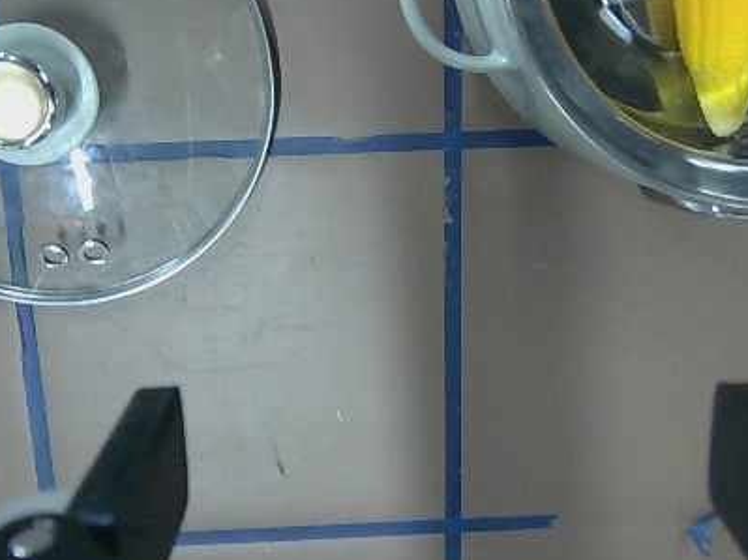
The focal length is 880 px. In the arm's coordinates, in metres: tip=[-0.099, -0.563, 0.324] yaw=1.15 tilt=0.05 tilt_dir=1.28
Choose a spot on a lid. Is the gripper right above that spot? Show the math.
Lid: pixel (44, 51)
Going straight down, the gripper lands at: (386, 147)
Error right in the image ≈ -0.163 m
Error up in the image ≈ 0.056 m
Image right, in the arm's axes = (cos(yaw), sin(yaw)) = (cos(1.15), sin(1.15)) = (0.408, 0.913)
Image up, in the arm's axes = (-sin(yaw), cos(yaw)) = (-0.913, 0.408)
Move = error right × image right + error up × image up = -0.163 × (0.408, 0.913) + 0.056 × (-0.913, 0.408) = (-0.118, -0.126) m
Target = tip + move = (-0.099, -0.563) + (-0.118, -0.126) = (-0.217, -0.689) m
Distance to move = √((-0.118)² + (-0.126)²) = 0.173 m
Lined up (within 0.02 m)? 0.173 ≥ 0.02, so no
